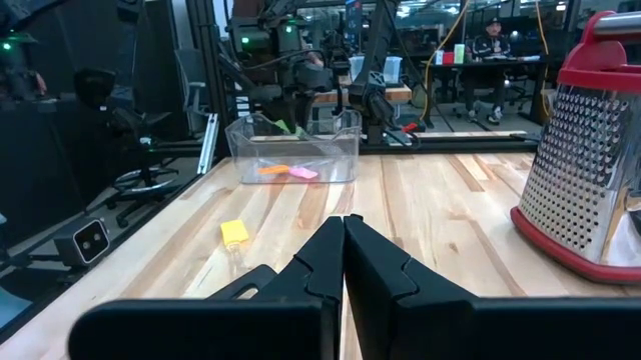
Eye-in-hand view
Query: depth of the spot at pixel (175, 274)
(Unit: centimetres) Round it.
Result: 39 centimetres
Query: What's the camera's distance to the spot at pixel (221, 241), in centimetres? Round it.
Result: 45 centimetres
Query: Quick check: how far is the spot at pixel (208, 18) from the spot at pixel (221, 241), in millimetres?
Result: 507 millimetres
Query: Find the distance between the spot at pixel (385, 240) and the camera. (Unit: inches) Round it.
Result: 3 inches
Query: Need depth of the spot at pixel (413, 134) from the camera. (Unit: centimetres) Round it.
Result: 80 centimetres
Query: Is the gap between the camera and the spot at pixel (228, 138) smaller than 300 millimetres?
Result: nope
